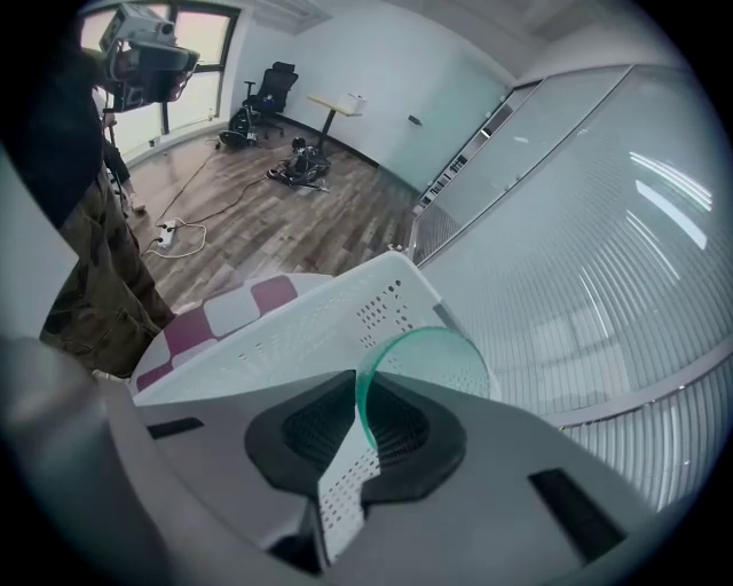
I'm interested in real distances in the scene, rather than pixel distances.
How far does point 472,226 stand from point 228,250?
1.681 m

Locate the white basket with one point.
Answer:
(292, 327)

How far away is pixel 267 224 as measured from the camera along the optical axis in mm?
1262

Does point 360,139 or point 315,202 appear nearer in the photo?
point 315,202

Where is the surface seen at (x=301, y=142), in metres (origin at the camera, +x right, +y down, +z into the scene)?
(-0.829, -1.955, 1.842)

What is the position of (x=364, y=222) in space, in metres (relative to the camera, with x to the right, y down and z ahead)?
(0.012, -0.710, 1.809)

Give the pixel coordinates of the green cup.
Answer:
(433, 362)

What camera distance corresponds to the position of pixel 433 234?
5.022 feet

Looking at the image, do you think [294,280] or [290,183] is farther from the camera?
[290,183]

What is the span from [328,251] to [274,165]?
136.5 cm

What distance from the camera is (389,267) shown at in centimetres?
21.2

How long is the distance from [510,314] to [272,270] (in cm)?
133.8

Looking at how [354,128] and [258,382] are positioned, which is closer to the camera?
[258,382]

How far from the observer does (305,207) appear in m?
1.531

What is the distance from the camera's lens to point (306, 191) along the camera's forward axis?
64.81 inches

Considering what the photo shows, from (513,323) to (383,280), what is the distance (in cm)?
57.5

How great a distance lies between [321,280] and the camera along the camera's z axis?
1.316ft

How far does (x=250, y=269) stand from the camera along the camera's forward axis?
1.052 m

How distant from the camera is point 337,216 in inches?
65.48
